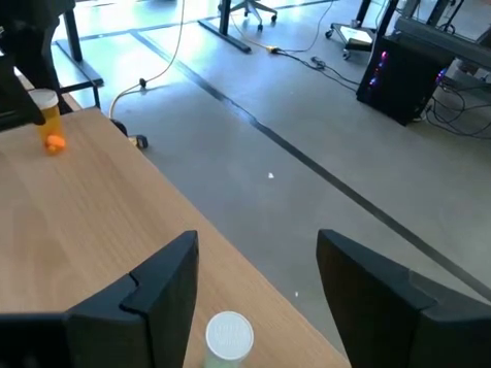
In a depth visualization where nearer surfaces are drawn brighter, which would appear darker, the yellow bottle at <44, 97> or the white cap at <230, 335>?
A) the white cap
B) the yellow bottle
B) the yellow bottle
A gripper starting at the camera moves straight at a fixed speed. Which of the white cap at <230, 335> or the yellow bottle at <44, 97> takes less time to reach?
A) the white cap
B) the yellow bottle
A) the white cap
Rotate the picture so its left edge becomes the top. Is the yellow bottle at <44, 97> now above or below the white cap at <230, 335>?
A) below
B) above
B) above
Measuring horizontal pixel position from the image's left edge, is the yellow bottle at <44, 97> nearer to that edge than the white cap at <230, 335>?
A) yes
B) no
A) yes
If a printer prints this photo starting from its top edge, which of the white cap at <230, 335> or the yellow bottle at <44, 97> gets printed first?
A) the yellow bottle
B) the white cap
A) the yellow bottle
